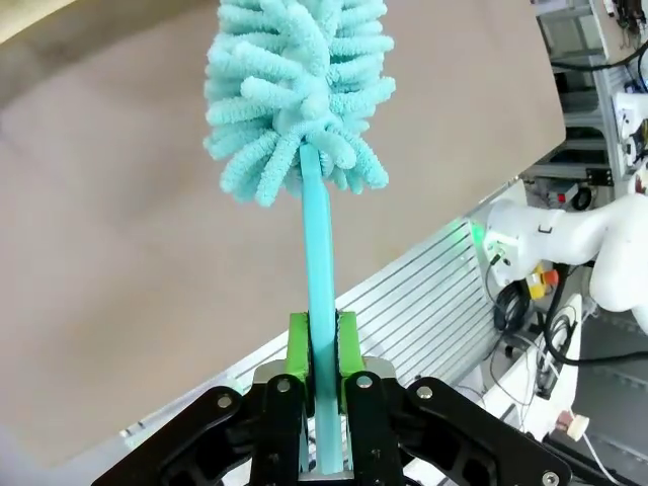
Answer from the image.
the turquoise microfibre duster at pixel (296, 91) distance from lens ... 0.115 metres.
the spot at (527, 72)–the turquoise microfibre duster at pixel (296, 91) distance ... 0.733 metres.
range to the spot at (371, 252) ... 0.511 metres.
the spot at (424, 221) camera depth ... 0.548 metres.
